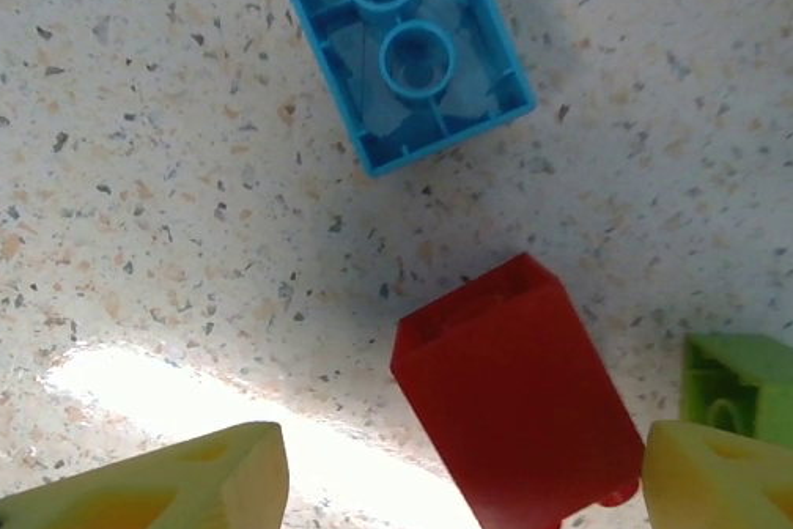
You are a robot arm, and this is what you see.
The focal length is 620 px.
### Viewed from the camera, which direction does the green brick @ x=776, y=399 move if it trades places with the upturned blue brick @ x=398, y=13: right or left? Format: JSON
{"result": "left"}

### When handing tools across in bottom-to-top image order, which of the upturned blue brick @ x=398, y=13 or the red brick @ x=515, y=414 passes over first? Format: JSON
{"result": "the red brick"}

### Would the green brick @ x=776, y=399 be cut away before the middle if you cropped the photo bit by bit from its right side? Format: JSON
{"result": "yes"}

